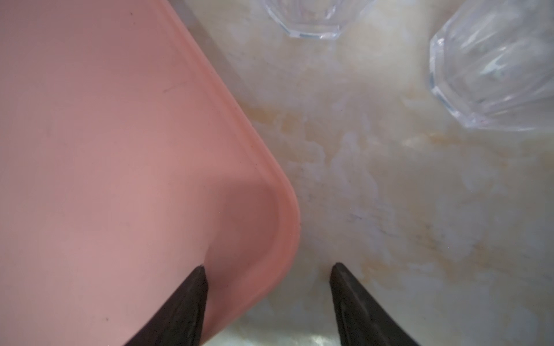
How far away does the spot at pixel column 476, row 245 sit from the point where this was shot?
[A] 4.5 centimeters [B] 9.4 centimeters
B
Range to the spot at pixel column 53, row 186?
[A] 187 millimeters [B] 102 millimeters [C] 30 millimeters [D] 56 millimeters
B
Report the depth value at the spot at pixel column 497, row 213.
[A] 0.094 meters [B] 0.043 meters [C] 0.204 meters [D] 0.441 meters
A
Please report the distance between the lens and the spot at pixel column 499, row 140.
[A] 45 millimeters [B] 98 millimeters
B
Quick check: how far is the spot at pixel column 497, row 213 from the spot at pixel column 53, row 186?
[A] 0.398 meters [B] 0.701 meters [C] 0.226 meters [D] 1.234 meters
C
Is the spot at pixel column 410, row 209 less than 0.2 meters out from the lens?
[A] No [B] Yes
B
